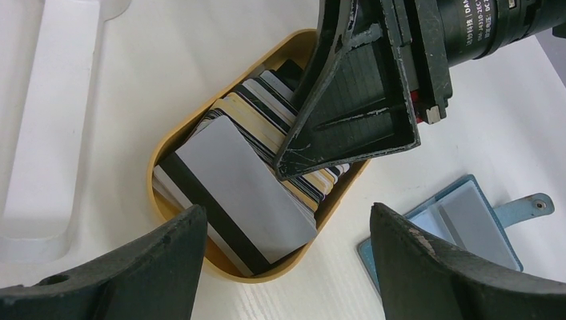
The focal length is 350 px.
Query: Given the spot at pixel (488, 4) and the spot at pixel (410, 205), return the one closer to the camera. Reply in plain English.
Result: the spot at pixel (488, 4)
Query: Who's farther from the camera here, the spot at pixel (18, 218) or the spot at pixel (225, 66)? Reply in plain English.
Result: The spot at pixel (225, 66) lies farther out.
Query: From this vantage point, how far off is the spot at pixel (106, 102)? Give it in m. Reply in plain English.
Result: Maybe 0.225 m.
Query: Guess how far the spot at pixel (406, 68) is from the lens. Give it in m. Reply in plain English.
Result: Around 0.173 m.
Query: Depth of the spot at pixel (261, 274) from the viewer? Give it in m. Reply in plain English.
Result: About 0.198 m.
